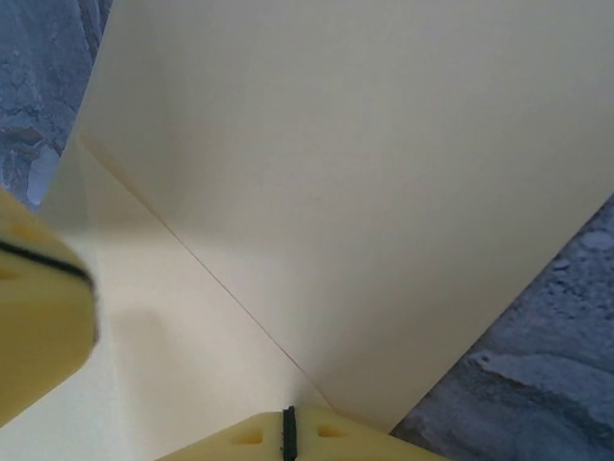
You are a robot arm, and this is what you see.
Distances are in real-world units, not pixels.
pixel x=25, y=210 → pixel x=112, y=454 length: 3 inches
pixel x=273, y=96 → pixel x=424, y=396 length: 2 inches
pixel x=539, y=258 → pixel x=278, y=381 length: 2 inches
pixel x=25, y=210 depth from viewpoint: 3 inches
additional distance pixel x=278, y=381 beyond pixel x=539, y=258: 1 inch
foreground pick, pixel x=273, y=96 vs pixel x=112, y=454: pixel x=273, y=96
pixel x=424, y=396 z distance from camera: 3 inches
